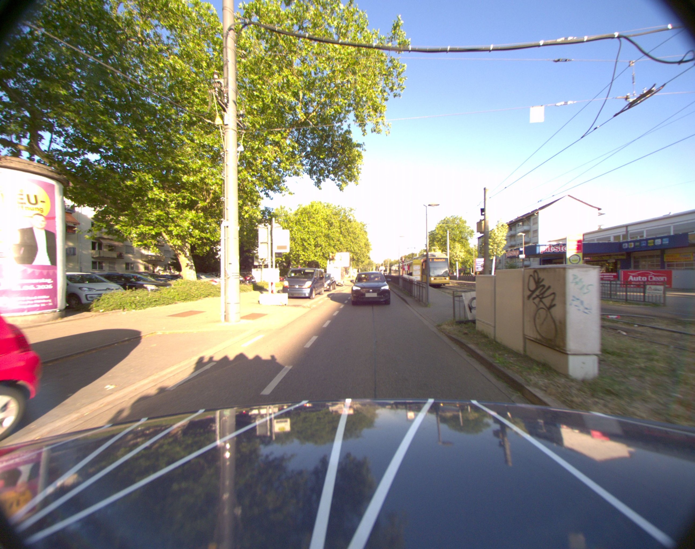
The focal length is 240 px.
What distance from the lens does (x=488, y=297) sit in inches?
193

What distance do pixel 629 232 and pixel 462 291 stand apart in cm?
3738

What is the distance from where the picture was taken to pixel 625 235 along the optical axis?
3689 cm

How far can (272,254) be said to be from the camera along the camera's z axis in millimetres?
12547

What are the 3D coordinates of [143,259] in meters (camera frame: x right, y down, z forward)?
(-35.26, -3.09, 41.96)

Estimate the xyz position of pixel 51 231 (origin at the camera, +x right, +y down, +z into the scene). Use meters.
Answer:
(-7.92, -1.21, 6.51)

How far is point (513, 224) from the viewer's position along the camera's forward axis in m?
64.6

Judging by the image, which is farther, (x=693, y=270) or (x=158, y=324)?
(x=693, y=270)

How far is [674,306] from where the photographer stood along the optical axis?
31.7 feet

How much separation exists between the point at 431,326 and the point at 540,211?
63.6 meters

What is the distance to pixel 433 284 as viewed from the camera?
2241cm

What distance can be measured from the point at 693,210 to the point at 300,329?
4784 centimetres

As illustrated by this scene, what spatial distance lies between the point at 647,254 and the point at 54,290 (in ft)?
187

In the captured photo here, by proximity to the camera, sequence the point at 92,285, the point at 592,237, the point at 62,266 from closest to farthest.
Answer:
the point at 62,266
the point at 92,285
the point at 592,237

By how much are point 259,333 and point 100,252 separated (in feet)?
140

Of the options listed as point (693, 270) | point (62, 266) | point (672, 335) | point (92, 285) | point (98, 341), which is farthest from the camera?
point (693, 270)

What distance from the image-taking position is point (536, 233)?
2211 inches

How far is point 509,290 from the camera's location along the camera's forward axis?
4.19 m

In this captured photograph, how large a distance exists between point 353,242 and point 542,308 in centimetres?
4744

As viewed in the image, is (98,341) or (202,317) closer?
(98,341)

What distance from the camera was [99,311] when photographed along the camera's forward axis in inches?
322

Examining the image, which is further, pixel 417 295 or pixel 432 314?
pixel 417 295

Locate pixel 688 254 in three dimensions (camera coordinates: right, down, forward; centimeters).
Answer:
(4085, -275, 2938)
